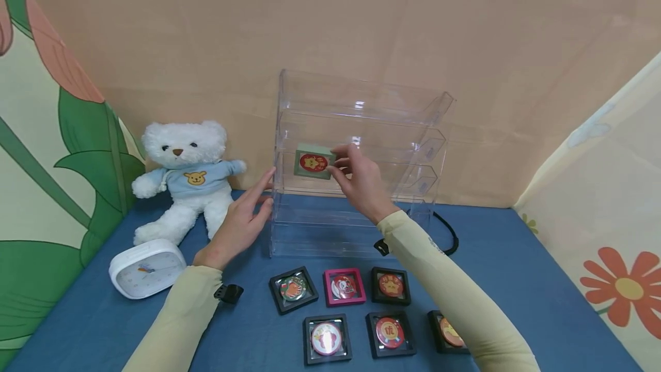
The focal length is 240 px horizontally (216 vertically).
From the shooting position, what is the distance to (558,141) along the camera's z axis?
59.1cm

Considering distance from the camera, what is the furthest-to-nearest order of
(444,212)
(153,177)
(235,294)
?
(444,212), (153,177), (235,294)

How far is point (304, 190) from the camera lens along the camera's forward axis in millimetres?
631

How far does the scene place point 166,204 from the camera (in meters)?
0.567

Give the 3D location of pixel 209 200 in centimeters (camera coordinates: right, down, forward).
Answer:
(-27.1, 3.5, 53.1)

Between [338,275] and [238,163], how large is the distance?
1.131ft

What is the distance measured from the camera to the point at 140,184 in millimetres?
481

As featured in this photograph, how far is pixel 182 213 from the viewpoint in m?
0.505

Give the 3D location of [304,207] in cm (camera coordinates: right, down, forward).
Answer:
(-7.7, 5.9, 61.1)

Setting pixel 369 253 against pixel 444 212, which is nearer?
pixel 369 253

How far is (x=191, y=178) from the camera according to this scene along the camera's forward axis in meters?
0.499

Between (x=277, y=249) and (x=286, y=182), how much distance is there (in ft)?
0.623

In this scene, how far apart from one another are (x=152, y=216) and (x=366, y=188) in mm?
496

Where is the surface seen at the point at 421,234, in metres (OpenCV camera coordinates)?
(0.131, 0.082, 0.371)

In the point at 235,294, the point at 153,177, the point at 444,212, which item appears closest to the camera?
the point at 235,294

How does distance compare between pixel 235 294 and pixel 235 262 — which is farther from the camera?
pixel 235 262

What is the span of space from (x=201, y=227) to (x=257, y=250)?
138mm

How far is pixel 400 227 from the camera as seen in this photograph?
1.200 feet

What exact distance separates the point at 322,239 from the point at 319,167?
0.205m

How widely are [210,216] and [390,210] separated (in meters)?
0.369

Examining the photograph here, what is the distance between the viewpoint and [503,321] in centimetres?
31.5

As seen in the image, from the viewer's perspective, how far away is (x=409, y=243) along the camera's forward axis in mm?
351

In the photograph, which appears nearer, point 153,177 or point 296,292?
point 296,292
